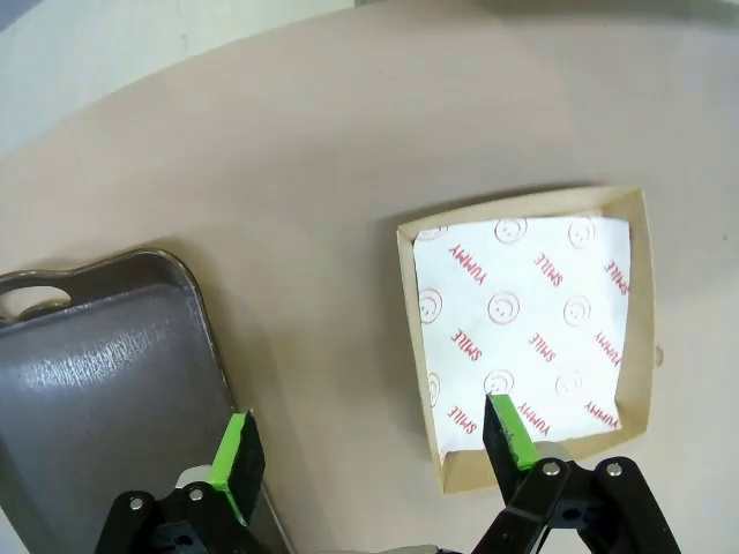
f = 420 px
Could you estimate how far the surface at (693, 358) is from the camera? Round it. Don't use digits.
Answer:
twenty-two centimetres
Which is further into the scene, the surface at (475, 241) or the surface at (69, 508)?
Answer:
the surface at (69, 508)
distance from camera to the surface at (468, 89)? Round it. Don't use digits.
Answer:
twenty centimetres
